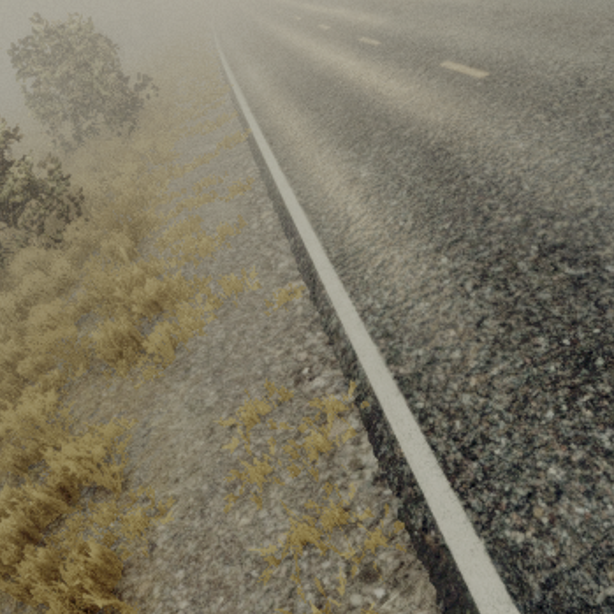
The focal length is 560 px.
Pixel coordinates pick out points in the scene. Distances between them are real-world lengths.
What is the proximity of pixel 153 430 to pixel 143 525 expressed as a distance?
1096 millimetres

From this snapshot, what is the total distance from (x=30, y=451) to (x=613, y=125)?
21.9ft

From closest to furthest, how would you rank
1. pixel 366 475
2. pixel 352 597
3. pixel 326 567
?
pixel 352 597
pixel 326 567
pixel 366 475

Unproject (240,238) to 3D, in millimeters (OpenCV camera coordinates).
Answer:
(-890, -965, 8030)

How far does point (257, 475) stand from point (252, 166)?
738 centimetres

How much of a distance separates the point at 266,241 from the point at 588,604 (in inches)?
228

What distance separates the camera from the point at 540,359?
3655mm

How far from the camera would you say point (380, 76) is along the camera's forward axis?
1110 cm

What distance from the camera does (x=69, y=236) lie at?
10.4 meters

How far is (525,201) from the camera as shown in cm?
524

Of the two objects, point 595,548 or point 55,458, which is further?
point 55,458

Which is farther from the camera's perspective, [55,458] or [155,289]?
[155,289]

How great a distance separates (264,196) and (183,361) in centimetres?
378

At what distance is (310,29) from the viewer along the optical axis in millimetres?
20197

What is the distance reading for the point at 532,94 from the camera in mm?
7260

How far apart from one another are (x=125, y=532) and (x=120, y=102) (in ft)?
49.4

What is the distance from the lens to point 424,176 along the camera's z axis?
21.8 ft

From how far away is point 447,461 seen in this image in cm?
341

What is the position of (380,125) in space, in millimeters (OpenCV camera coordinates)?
(1197, -2851, 8749)

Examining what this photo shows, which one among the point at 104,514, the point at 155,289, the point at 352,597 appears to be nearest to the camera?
the point at 352,597

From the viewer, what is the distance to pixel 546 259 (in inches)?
175

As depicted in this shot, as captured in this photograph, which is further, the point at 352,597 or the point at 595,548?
the point at 352,597
